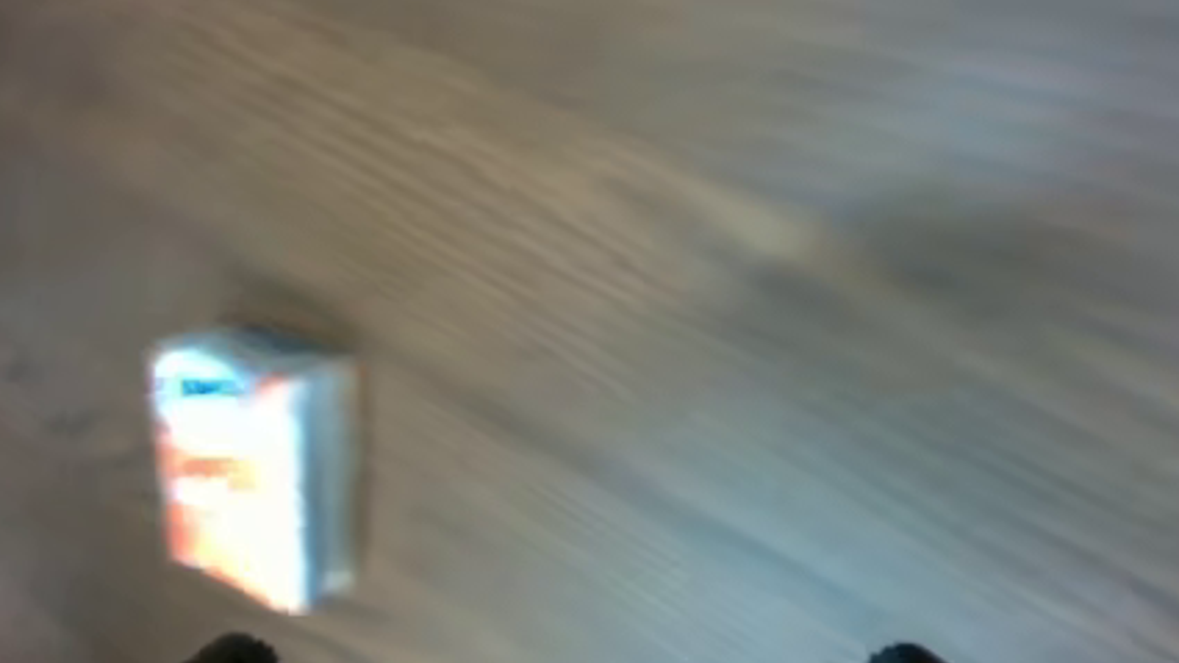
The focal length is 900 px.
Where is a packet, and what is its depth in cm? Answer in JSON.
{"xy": [256, 464], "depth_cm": 24.0}
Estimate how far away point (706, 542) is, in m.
0.212
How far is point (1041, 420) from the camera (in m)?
0.169
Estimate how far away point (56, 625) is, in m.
0.383
